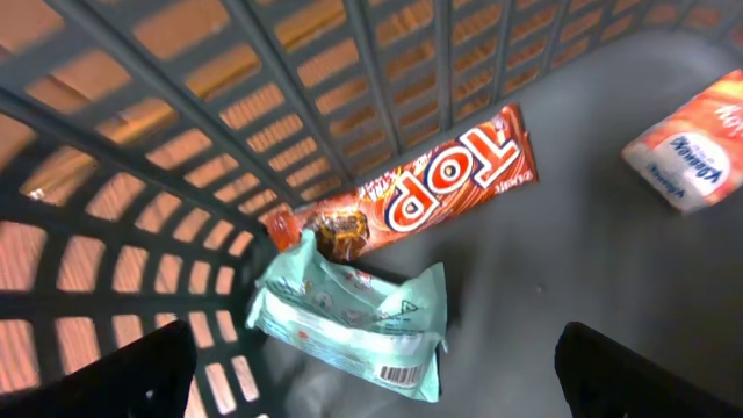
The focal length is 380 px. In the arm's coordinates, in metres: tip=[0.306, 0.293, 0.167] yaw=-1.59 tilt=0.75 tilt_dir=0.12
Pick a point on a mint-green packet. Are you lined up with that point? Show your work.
Mint-green packet: pixel (347, 319)
Going straight down, the gripper lands at: (397, 331)
Offset right in the picture ~ -0.027 m
Offset up in the picture ~ 0.005 m
Picture right, in the arm's axes = (cos(yaw), sin(yaw)) = (cos(-1.59), sin(-1.59)) = (-0.019, -1.000)
Picture up, in the arm's axes = (-sin(yaw), cos(yaw)) = (1.000, -0.019)
Move = offset right * picture right + offset up * picture up = -0.027 * (-0.019, -1.000) + 0.005 * (1.000, -0.019) = (0.006, 0.027) m
Goal = tip + move = (0.306, 0.293) + (0.006, 0.027) = (0.312, 0.320) m
Length of the move = sqrt(0.006**2 + 0.027**2) = 0.028 m
Lined up (within 0.02 m)? 0.028 >= 0.02, so no
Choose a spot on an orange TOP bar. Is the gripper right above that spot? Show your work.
Orange TOP bar: pixel (441, 185)
Going straight down, the gripper lands at: (397, 331)
Offset right in the picture ~ 0.026 m
Offset up in the picture ~ 0.085 m
Picture right, in the arm's axes = (cos(yaw), sin(yaw)) = (cos(-1.59), sin(-1.59)) = (-0.019, -1.000)
Picture up, in the arm's axes = (-sin(yaw), cos(yaw)) = (1.000, -0.019)
Move = offset right * picture right + offset up * picture up = 0.026 * (-0.019, -1.000) + 0.085 * (1.000, -0.019) = (0.085, -0.028) m
Goal = tip + move = (0.306, 0.293) + (0.085, -0.028) = (0.391, 0.265) m
Length of the move = sqrt(0.085**2 + (-0.028)**2) = 0.089 m
Lined up (within 0.02 m)? 0.089 >= 0.02, so no
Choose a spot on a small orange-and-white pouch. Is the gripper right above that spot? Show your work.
Small orange-and-white pouch: pixel (691, 157)
Going straight down, the gripper lands at: (397, 331)
Offset right in the picture ~ 0.171 m
Offset up in the picture ~ 0.097 m
Picture right, in the arm's axes = (cos(yaw), sin(yaw)) = (cos(-1.59), sin(-1.59)) = (-0.019, -1.000)
Picture up, in the arm's axes = (-sin(yaw), cos(yaw)) = (1.000, -0.019)
Move = offset right * picture right + offset up * picture up = 0.171 * (-0.019, -1.000) + 0.097 * (1.000, -0.019) = (0.094, -0.173) m
Goal = tip + move = (0.306, 0.293) + (0.094, -0.173) = (0.400, 0.120) m
Length of the move = sqrt(0.094**2 + (-0.173)**2) = 0.197 m
Lined up (within 0.02 m)? 0.197 >= 0.02, so no
